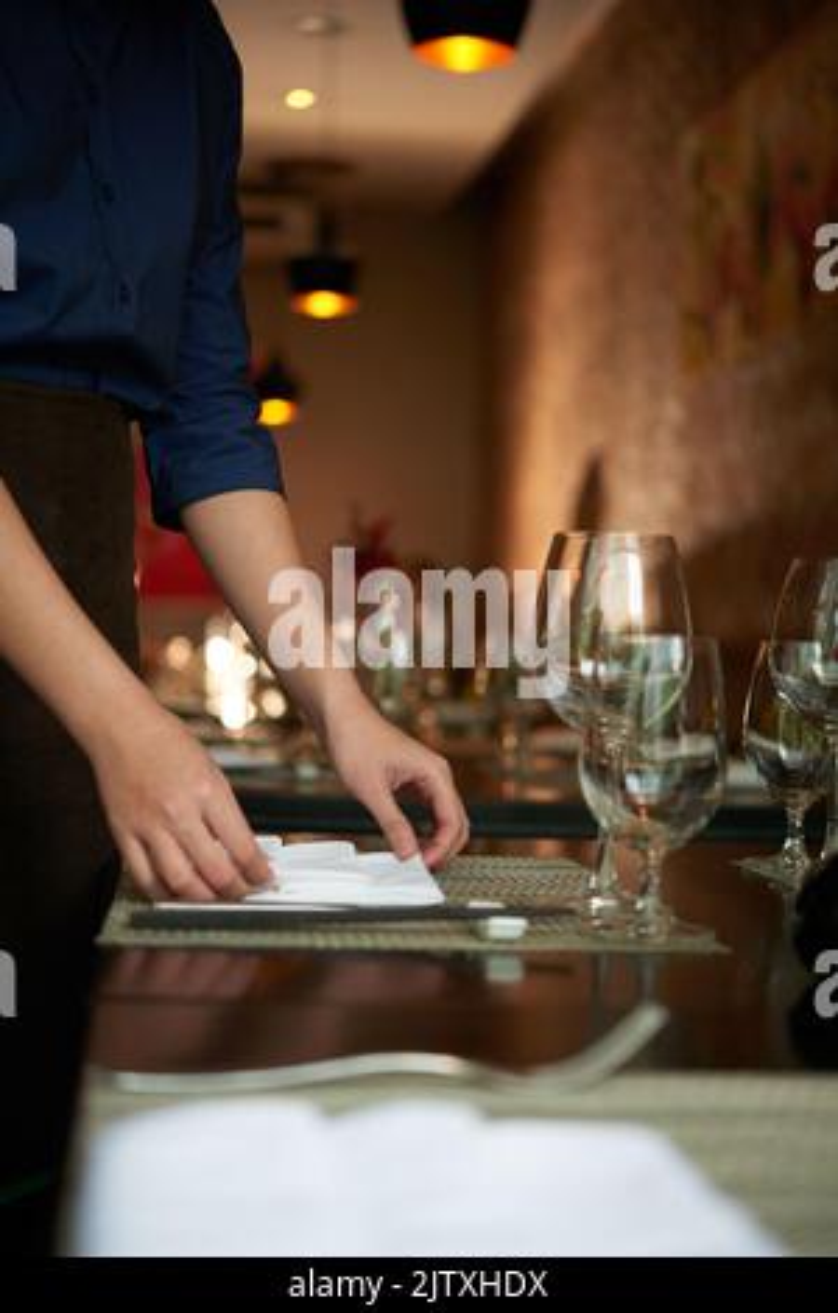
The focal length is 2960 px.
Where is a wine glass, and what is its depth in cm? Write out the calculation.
Location: (582, 621)
Opposite edges: (587, 909), (613, 534)
Apparent size = sqrt((613 - 587)^2 + (909 - 534)^2) = 376 px
Physical size ≈ 22.8 cm
Depth = focal length * physical size / apparent size = 2960 * 22.8 / 376 = 179.5 cm
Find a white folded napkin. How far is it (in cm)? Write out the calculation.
Location: (395, 1188)
Opposite edges: (82, 1177), (775, 1244)
Apparent size = sqrt((775 - 82)^2 + (1244 - 1177)^2) = 696 px
Physical size ≈ 29.3 cm
Depth = focal length * physical size / apparent size = 2960 * 29.3 / 696 = 124.6 cm
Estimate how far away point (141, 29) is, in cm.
210.2
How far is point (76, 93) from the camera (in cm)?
202.9
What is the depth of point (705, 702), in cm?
163.7
